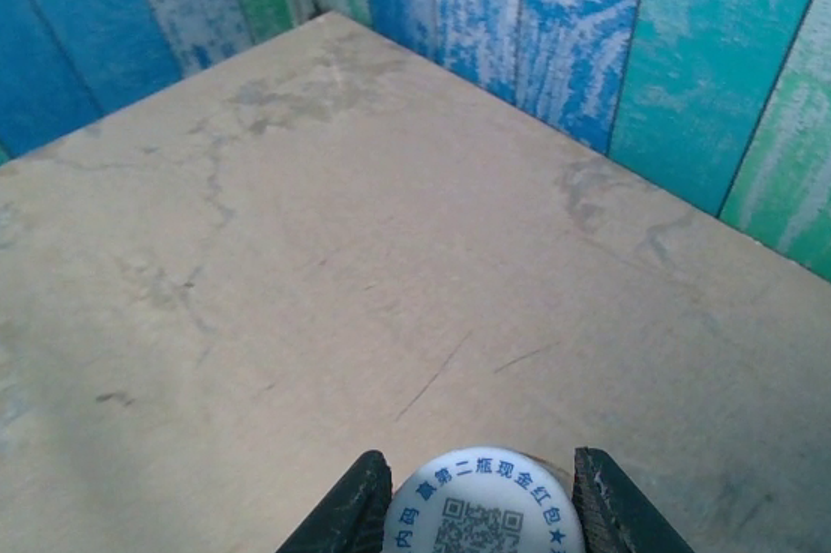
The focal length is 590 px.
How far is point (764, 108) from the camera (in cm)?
33.7
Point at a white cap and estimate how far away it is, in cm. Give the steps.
Location: (483, 550)
Endpoints: (384, 545), (584, 545)
Size in the image = 584 − 384 = 200 px
Actual size ≈ 2.8 cm
Depth = focal length × actual size ÷ size in the image = 590 × 2.8 ÷ 200 = 8.3 cm
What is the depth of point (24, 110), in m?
0.488
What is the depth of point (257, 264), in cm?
37.0
